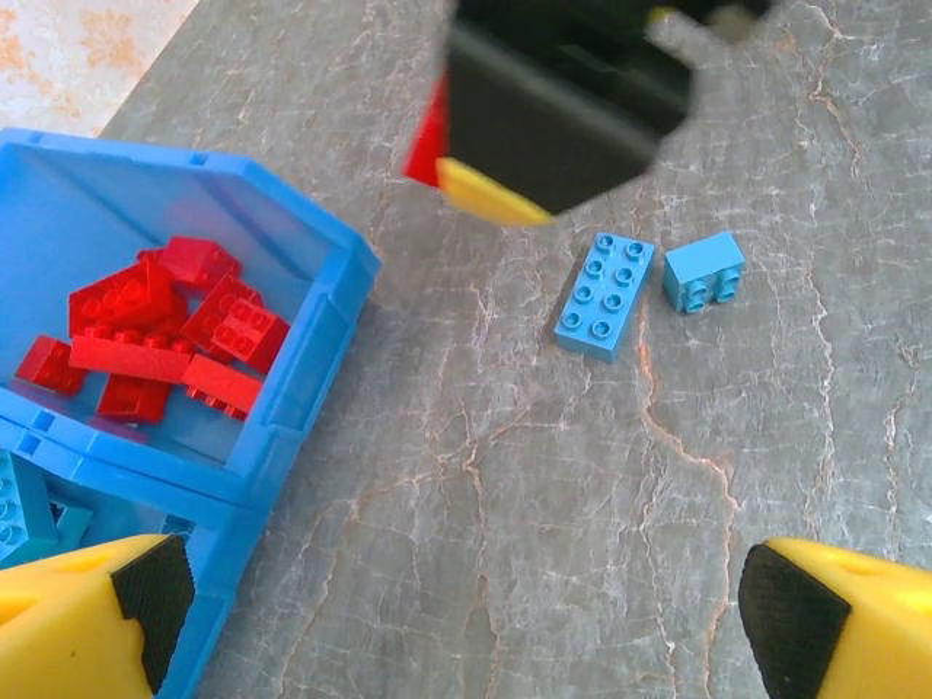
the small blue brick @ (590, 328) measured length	0.066 metres
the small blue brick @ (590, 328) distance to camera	0.290 metres
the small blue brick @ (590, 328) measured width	0.032 metres
